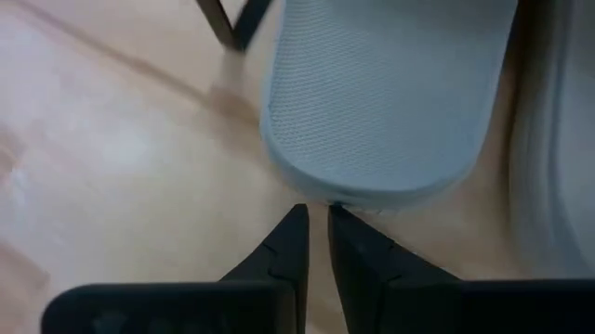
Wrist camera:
Say how far the surface at (59, 54) is from the surface at (284, 256). Round it.
Answer: 16 cm.
Estimate depth: the surface at (284, 256). Round it.
Answer: 7 cm.
From the camera's point of view, is the surface at (163, 80) more than 30 cm away?
Answer: No.
depth from camera for the surface at (59, 54)
Round it.
Answer: 15 cm.
Please tell me the depth of the surface at (223, 112) as seen from the camera. Round it.
Answer: 14 cm.
